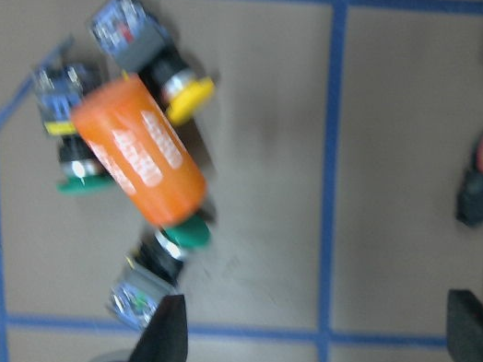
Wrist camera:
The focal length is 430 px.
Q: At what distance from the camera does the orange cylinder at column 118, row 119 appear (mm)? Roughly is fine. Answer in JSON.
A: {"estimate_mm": 231}
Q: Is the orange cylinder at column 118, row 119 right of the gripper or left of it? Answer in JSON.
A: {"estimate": "left"}
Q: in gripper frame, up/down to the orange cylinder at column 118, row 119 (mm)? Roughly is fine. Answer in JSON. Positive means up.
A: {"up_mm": 65}
